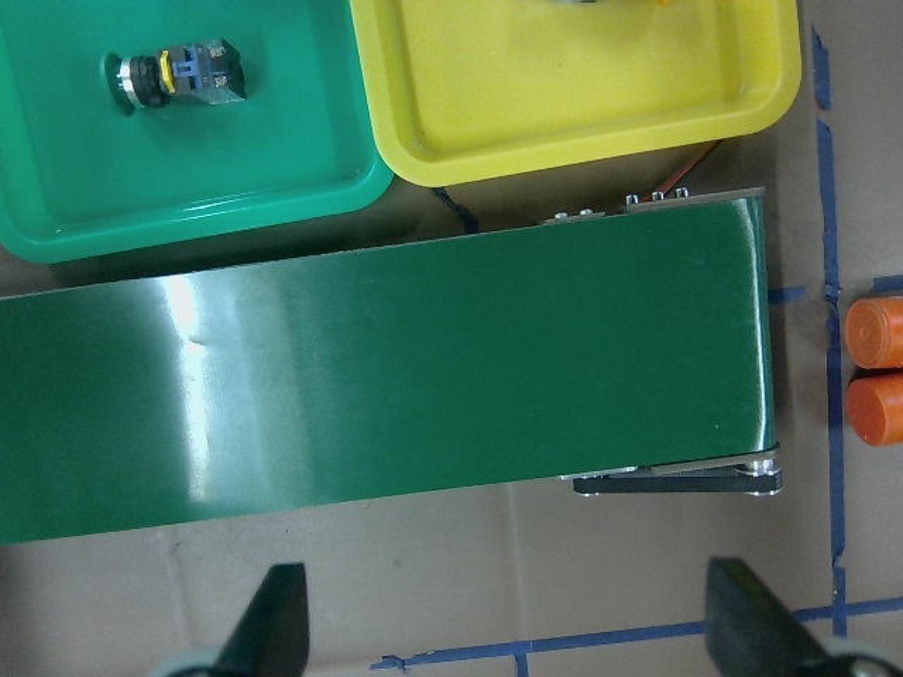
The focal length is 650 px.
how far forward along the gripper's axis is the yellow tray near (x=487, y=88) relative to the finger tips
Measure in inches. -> 10.9
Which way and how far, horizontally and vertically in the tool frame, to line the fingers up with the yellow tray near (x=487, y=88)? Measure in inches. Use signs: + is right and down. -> [0.3, -7.7]
